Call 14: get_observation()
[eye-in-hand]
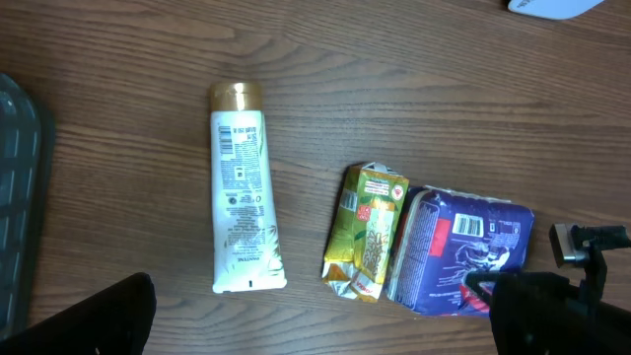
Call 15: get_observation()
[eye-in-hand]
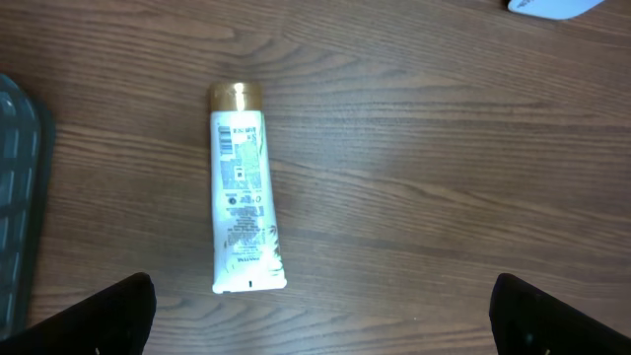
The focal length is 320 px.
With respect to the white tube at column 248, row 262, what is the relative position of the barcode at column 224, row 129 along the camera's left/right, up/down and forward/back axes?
1.5 cm left; 13.0 cm up; 3.4 cm back
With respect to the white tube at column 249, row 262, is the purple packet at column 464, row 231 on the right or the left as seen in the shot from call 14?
Right
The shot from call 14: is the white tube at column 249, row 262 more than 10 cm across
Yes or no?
No
